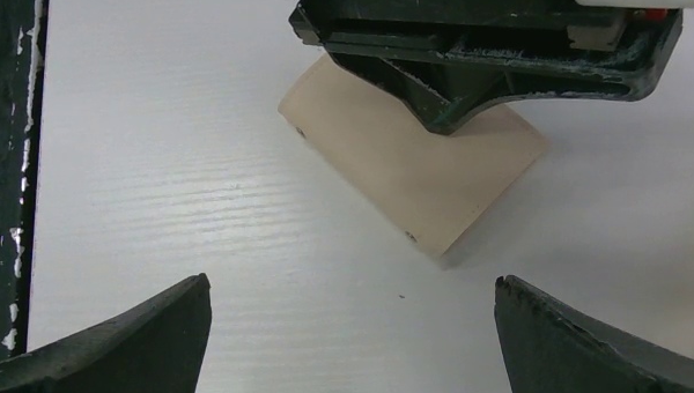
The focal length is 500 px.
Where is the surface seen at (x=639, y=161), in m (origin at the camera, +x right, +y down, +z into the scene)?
(0.144, -0.017, 0.244)

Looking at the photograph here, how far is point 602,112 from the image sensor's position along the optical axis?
0.252 meters

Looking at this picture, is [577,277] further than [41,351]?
Yes

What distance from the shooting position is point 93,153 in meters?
0.252

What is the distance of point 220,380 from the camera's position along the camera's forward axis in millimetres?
218

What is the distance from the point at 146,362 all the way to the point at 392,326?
13.9 cm

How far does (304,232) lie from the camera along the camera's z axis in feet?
0.779

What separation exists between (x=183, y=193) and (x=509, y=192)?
0.518 ft

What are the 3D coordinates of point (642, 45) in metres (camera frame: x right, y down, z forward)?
(0.062, -0.032, 0.106)

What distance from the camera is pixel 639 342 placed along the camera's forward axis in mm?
91

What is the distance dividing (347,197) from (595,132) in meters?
0.128

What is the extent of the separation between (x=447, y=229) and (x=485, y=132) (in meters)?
0.048

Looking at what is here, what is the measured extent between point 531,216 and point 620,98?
0.129 metres

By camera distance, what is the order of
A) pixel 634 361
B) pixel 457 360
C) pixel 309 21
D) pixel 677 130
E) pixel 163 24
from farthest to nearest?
pixel 163 24 > pixel 677 130 > pixel 457 360 > pixel 309 21 > pixel 634 361

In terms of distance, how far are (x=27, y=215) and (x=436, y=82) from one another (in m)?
0.203

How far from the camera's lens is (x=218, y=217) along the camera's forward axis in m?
0.240

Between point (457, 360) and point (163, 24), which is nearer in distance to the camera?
point (457, 360)

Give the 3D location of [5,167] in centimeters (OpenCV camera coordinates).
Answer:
(-16.9, -1.4, 24.9)

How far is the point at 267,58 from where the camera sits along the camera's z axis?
10.43 inches

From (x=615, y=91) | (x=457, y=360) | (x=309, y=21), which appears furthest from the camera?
(x=457, y=360)

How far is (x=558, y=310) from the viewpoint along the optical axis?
0.109 metres

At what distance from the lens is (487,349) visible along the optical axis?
22.0 centimetres

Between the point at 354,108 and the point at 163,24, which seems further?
the point at 163,24
